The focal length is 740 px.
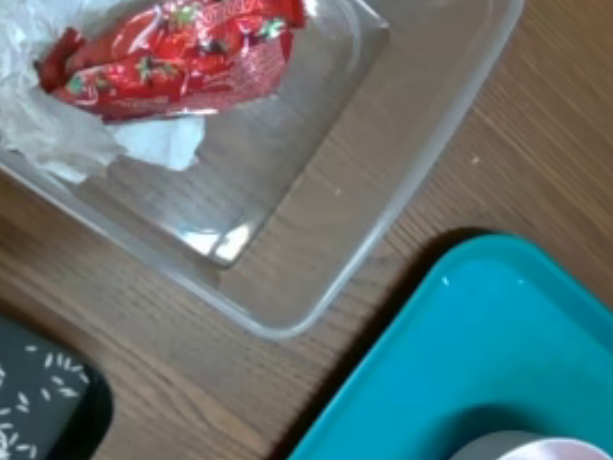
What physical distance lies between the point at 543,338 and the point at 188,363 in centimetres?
21.0

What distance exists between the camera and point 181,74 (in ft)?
1.01

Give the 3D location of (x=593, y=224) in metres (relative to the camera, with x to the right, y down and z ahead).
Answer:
(0.169, -0.003, 0.452)

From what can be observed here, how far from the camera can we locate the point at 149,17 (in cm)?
30.2

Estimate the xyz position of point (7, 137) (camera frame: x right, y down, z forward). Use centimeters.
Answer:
(-11.4, -3.5, 27.4)

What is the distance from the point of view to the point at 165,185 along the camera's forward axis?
0.37m

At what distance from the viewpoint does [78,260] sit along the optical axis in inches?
14.10

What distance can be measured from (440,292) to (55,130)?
0.756ft

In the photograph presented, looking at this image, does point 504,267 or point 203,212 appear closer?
point 203,212

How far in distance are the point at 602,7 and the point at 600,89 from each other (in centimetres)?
4.6

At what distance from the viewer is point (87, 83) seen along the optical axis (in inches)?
11.67

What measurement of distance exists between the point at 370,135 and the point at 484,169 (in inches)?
2.84

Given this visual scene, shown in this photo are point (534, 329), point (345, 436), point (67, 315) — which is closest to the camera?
point (67, 315)

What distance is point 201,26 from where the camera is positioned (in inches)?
12.14

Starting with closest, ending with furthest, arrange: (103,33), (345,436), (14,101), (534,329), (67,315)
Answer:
1. (14,101)
2. (103,33)
3. (67,315)
4. (345,436)
5. (534,329)

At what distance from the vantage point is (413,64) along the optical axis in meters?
0.37

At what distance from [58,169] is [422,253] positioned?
0.21 metres

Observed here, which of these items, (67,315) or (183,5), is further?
(67,315)

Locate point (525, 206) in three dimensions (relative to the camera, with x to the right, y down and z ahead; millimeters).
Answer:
(124, -13, 436)

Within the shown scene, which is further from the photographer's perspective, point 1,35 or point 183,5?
point 183,5

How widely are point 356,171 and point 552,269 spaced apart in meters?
0.12

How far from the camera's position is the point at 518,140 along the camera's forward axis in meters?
0.43

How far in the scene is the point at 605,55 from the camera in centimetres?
44.3
